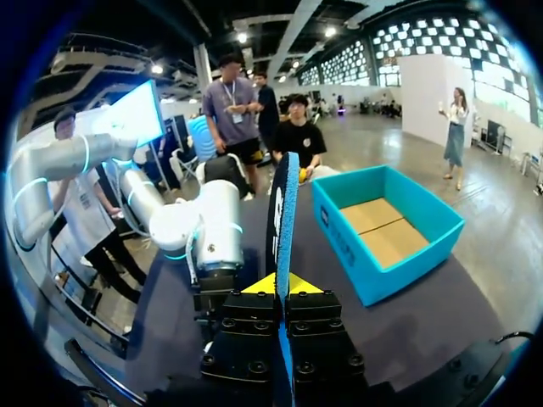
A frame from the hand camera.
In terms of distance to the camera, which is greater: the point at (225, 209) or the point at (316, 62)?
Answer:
point at (316, 62)
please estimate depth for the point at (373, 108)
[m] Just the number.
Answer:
5.63
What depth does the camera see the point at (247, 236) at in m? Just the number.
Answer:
0.59
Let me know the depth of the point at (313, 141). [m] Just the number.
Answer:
1.57
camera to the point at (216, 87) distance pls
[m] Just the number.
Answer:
1.27
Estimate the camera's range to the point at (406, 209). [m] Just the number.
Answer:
0.49
